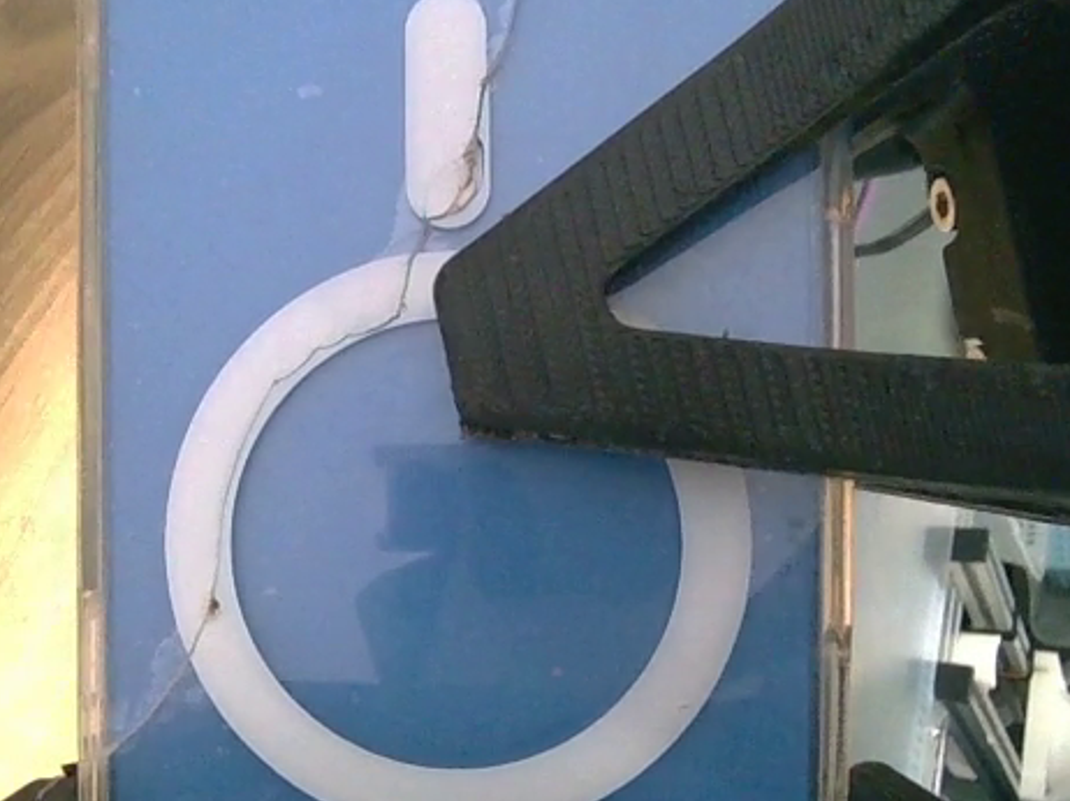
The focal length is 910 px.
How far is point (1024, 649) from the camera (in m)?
0.86
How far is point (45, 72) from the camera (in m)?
0.16
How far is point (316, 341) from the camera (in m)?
0.09
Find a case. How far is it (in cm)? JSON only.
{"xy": [462, 725], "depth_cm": 8.6}
